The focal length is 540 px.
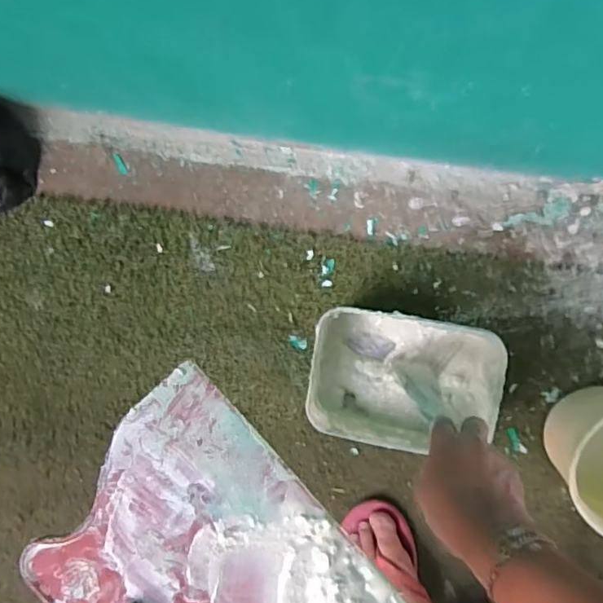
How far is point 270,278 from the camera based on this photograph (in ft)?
2.168

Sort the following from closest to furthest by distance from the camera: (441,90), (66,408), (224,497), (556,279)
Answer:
(224,497), (441,90), (556,279), (66,408)

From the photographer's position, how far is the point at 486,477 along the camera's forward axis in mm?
424

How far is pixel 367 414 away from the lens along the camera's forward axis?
650mm

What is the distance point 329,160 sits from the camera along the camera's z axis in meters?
0.654

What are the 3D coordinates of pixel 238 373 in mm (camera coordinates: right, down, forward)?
(-79, 90, 661)

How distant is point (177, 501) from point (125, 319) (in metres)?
0.442

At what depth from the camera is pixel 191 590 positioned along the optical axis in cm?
27.8

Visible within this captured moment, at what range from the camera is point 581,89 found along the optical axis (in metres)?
0.370

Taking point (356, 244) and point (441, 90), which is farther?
point (356, 244)

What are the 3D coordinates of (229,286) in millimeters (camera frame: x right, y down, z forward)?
(-91, -19, 669)

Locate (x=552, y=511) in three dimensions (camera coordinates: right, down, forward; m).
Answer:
(0.304, 0.255, 0.658)

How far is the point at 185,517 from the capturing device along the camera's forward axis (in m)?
0.279

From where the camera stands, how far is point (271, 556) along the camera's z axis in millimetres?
278

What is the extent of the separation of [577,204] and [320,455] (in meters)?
0.424

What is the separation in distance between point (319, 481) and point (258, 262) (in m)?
0.284

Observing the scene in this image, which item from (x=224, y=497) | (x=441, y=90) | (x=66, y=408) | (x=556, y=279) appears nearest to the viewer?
(x=224, y=497)

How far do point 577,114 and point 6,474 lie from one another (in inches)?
30.91

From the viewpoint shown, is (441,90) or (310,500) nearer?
(310,500)

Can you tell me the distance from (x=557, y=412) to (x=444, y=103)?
1.344 feet

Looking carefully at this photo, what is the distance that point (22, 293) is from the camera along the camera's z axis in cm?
69.1

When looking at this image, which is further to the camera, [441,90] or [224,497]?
[441,90]

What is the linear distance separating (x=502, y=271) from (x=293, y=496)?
45.0 cm
